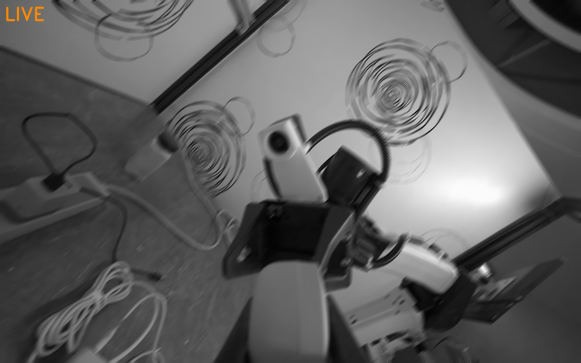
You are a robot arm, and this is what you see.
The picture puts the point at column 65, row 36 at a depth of 41 cm.
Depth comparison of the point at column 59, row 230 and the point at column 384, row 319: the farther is the point at column 384, row 319.
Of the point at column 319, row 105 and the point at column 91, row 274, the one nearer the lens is the point at column 91, row 274.
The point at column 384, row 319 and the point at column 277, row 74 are 71 cm apart.
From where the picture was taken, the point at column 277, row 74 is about 70 cm away.
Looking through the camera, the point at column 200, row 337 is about 35 cm away.
